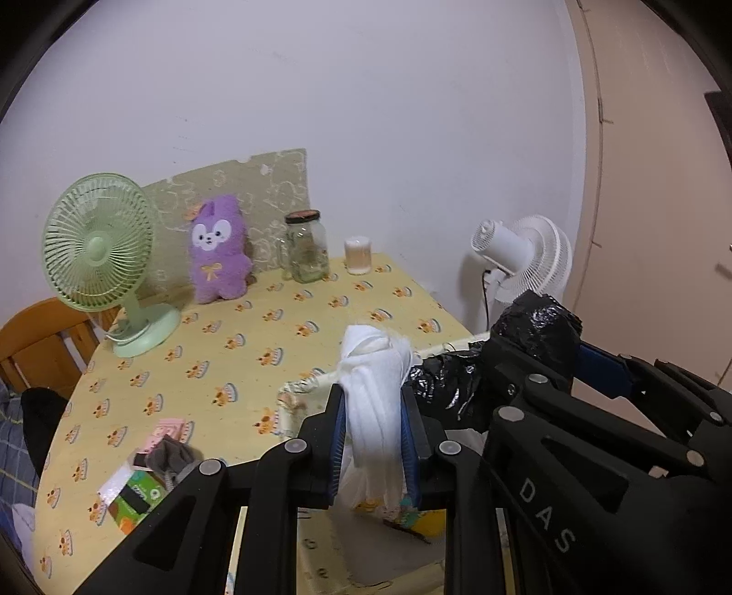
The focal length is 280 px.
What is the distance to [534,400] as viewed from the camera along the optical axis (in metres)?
0.074

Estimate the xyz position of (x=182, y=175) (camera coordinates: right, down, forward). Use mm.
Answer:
(-416, -323, 463)

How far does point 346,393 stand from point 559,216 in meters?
1.173

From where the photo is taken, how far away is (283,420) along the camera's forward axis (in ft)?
0.549

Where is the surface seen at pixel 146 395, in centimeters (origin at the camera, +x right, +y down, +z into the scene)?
(-32.4, 11.0, 30.5)

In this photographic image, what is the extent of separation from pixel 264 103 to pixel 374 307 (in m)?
0.511

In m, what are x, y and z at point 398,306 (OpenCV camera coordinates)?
(0.049, -0.024, 0.478)

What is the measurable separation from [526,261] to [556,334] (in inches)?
25.80

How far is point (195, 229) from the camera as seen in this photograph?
488 millimetres

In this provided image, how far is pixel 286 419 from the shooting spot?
168mm

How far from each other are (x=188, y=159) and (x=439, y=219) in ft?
2.183

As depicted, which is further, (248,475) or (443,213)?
(443,213)

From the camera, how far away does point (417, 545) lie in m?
0.160

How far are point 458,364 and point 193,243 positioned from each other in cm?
57.5

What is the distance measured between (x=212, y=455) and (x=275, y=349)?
18.5cm

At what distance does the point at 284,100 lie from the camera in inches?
18.07

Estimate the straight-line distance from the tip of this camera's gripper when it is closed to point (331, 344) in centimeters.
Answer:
27.3

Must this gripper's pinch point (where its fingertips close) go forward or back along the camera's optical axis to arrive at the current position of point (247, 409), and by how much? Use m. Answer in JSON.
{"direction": "forward", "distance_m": 0.167}

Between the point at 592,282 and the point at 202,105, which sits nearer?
the point at 202,105

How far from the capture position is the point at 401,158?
0.618 meters

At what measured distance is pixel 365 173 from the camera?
613 millimetres

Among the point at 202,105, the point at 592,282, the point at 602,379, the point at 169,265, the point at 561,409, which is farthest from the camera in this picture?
the point at 592,282

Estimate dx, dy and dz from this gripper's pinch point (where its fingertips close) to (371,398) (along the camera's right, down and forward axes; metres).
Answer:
(0.001, -0.007, -0.034)

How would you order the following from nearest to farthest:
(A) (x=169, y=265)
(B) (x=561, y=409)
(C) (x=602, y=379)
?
(B) (x=561, y=409) < (C) (x=602, y=379) < (A) (x=169, y=265)

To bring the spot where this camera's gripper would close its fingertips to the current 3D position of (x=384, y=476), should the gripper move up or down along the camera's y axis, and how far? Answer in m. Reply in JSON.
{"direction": "down", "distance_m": 0.024}

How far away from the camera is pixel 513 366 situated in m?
0.105

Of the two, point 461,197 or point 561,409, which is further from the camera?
point 461,197
